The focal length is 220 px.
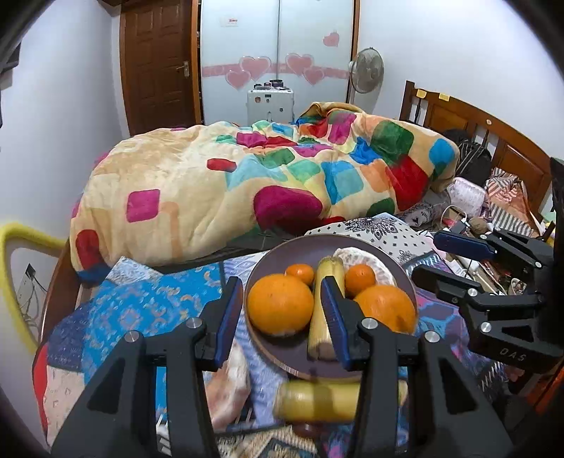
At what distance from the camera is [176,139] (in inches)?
27.89

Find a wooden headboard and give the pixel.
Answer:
(494, 141)

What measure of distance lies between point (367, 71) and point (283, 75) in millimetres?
752

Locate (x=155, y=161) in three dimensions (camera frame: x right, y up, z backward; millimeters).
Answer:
(-373, 191, -534)

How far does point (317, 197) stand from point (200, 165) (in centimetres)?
31.1

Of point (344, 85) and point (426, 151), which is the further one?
point (344, 85)

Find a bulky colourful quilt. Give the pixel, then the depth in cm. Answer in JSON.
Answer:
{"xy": [268, 183], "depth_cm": 44.1}

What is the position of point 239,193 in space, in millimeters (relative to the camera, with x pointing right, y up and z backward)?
(-89, 69, -433)

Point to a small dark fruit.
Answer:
(305, 428)

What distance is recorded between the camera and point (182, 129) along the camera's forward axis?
797mm

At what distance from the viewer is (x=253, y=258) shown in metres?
0.292

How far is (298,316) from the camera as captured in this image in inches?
7.00

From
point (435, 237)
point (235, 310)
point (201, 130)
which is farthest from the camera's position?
point (201, 130)

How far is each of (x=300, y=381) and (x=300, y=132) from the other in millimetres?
996

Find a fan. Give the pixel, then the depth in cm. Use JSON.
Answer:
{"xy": [367, 70], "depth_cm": 128.8}

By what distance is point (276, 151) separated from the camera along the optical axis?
0.671 metres

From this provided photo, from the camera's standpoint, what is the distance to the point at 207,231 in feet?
1.370

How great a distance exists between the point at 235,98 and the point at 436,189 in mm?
1739

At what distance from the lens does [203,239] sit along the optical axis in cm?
41.3

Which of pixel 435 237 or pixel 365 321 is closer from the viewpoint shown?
pixel 365 321

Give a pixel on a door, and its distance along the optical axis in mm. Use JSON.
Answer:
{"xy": [159, 63], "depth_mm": 1551}

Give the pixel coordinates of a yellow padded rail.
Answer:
(25, 233)

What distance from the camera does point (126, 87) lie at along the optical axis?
155.8 cm
